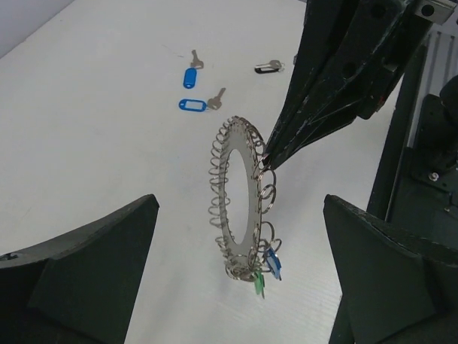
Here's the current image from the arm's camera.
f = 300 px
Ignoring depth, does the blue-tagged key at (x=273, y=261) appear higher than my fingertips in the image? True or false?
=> false
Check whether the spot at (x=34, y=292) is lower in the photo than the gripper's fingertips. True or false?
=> true
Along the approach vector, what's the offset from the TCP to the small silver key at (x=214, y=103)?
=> around 13.4 in
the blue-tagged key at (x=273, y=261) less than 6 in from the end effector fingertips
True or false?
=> true
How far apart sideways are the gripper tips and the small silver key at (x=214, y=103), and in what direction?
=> 1.9 in to the left
